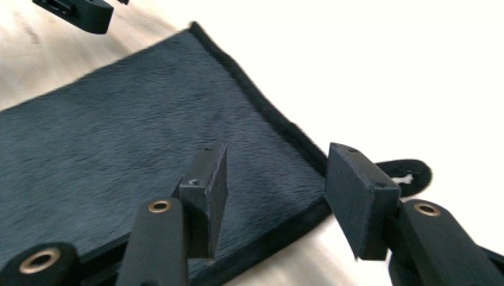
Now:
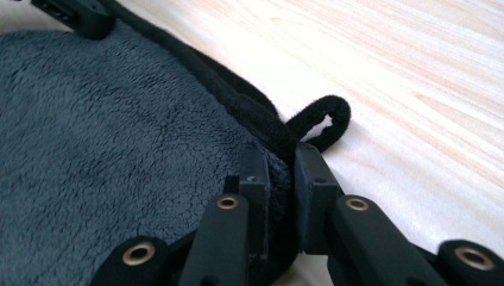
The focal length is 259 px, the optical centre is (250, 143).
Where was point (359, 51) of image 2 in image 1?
[345, 69]
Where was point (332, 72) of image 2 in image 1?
[324, 84]
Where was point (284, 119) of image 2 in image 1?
[287, 118]
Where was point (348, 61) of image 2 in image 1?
[337, 76]
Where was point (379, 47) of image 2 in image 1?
[360, 66]
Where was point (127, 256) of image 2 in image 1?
on the gripper
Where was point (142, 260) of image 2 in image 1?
on the gripper
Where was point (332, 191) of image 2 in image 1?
on the gripper
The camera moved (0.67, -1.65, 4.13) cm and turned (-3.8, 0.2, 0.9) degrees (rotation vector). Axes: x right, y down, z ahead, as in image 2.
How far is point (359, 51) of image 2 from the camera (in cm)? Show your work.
Match in image 1: (345, 69)
Lens distortion: small
Corrected for the turn = (345, 69) rotated by (3.8, -0.2, -0.9) degrees = (345, 49)
Parallax in x = 345 − 359 = -14 px
Pixels from centre = 345 − 250 = 95 px
Depth = (focal length × move right − pixels from centre × move ahead) ÷ parallax = (259 × 0.67 − 95 × 4.13) ÷ (-14) = (173.53 − 392.35) ÷ (-14) = -218.82 ÷ (-14) = 15.6 cm
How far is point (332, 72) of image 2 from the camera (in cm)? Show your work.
Match in image 1: (324, 84)
Lens distortion: small
Corrected for the turn = (324, 84) rotated by (3.8, -0.2, -0.9) degrees = (323, 65)
Parallax in x = 323 − 332 = -9 px, too small to triangulate
Estimated depth ≈ 14.2 cm
